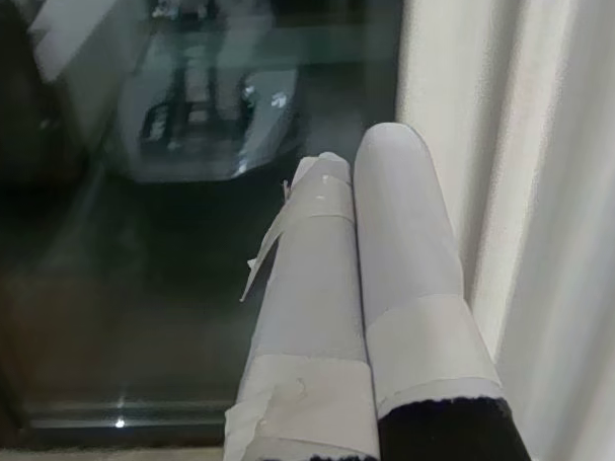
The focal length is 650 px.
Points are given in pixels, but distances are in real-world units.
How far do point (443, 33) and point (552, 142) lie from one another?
21.6 cm

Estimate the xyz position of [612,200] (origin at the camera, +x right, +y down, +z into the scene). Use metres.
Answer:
(0.360, -0.037, 0.769)

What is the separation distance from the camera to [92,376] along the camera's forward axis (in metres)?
1.217

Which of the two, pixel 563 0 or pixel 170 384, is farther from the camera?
pixel 170 384

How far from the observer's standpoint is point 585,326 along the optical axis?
2.979 feet

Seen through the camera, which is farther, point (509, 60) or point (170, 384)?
point (170, 384)

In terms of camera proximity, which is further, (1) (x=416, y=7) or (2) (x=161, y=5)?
(2) (x=161, y=5)

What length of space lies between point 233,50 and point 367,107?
0.609 ft

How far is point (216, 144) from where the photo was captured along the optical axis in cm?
88.5

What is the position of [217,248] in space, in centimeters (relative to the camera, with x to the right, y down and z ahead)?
(-13.9, 2.7, 101.2)

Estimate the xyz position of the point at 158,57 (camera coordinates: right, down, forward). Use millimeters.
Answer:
(-184, -216, 801)

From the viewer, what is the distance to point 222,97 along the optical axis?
837 mm

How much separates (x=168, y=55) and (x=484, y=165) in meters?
0.406

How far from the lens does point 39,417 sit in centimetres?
128.1

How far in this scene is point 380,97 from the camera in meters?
0.829

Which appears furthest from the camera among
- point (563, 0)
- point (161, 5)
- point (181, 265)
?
point (181, 265)

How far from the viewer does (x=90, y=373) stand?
1.213 m

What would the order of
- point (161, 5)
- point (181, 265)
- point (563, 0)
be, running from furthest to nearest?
point (181, 265) > point (161, 5) > point (563, 0)

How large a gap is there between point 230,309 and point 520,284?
0.477 metres

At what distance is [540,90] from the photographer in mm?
583

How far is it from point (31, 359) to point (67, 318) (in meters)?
0.140

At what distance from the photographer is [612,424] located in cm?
93.6

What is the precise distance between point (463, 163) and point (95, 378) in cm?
85.9
